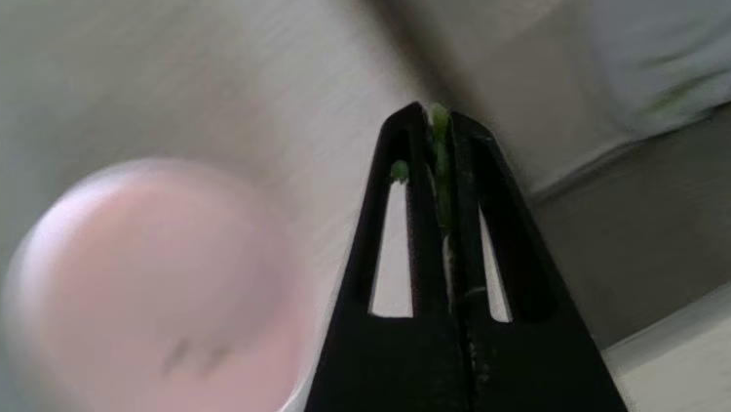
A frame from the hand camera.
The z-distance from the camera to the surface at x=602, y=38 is 45.2 centimeters.
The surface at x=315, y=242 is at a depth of 30.6 centimeters.
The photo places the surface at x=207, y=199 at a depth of 30.1 centimeters.
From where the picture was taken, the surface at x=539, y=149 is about 48.2 centimeters away.
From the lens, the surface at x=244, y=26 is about 28.4 centimeters away.
